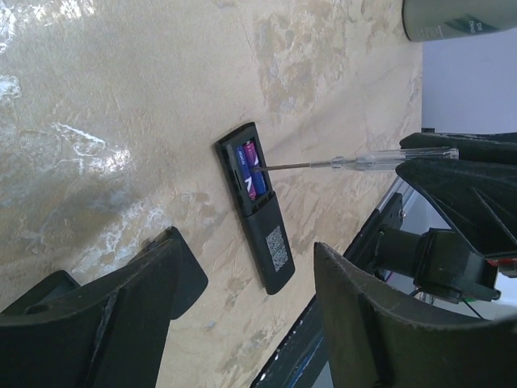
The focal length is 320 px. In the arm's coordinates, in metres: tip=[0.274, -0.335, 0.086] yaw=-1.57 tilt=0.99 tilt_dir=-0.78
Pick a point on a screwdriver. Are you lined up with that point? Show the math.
Screwdriver: pixel (381, 161)
Going straight down, the gripper lands at: (161, 218)
Gap right in the image ≈ 0.085 m
Gap up in the image ≈ 0.037 m
Image right, in the arm's axes = (cos(yaw), sin(yaw)) = (cos(-1.57), sin(-1.57)) = (0.001, -1.000)
Image up, in the arm's axes = (-sin(yaw), cos(yaw)) = (1.000, 0.001)
Move = gap right × image right + gap up × image up = 0.085 × (0.001, -1.000) + 0.037 × (1.000, 0.001) = (0.037, -0.085) m
New position = tip + move = (0.274, -0.335) + (0.037, -0.085) = (0.311, -0.420) m
Distance to move = √(0.037² + (-0.085)²) = 0.093 m
Lined up (within 0.02 m)? 0.093 ≥ 0.02, so no
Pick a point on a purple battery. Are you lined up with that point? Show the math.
Purple battery: pixel (241, 158)
Going straight down, the gripper lands at: (161, 218)
Gap right in the image ≈ 0.058 m
Gap up in the image ≈ 0.035 m
Image right, in the arm's axes = (cos(yaw), sin(yaw)) = (cos(-1.57), sin(-1.57)) = (0.001, -1.000)
Image up, in the arm's axes = (-sin(yaw), cos(yaw)) = (1.000, 0.001)
Move = gap right × image right + gap up × image up = 0.058 × (0.001, -1.000) + 0.035 × (1.000, 0.001) = (0.035, -0.058) m
New position = tip + move = (0.274, -0.335) + (0.035, -0.058) = (0.309, -0.393) m
Distance to move = √(0.035² + (-0.058)²) = 0.068 m
Lined up (within 0.02 m)? 0.068 ≥ 0.02, so no
